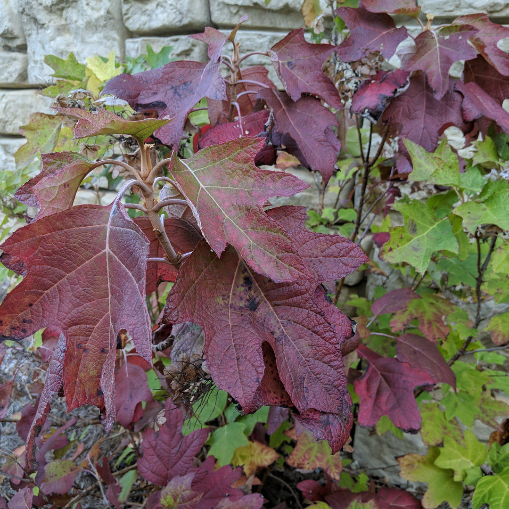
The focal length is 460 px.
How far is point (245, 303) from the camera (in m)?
0.423
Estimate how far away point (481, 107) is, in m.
0.600
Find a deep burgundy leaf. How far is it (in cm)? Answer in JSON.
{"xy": [258, 324], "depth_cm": 41.7}
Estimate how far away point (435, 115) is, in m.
0.616
